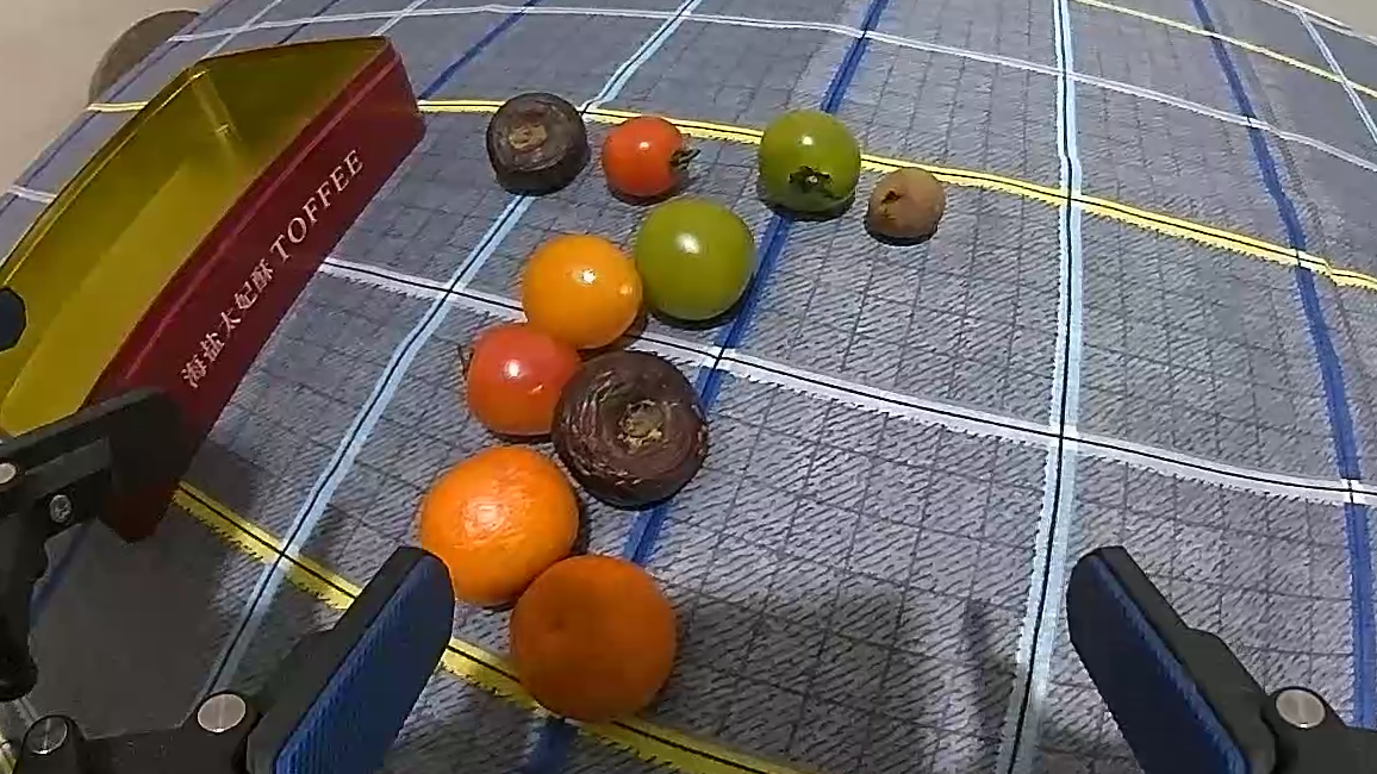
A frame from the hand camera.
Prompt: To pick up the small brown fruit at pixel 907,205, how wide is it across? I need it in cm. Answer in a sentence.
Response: For the small brown fruit at pixel 907,205, the width is 2.6 centimeters.

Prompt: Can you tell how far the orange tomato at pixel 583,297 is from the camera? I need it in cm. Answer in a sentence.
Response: The orange tomato at pixel 583,297 appears at a camera distance of 20.3 centimeters.

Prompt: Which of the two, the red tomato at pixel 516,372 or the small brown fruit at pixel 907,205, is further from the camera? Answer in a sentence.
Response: Comparing the red tomato at pixel 516,372 with the small brown fruit at pixel 907,205, the object at greater depth is the small brown fruit.

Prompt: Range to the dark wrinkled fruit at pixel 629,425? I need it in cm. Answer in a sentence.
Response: Measured from the camera, the dark wrinkled fruit at pixel 629,425 is 17.9 centimeters away.

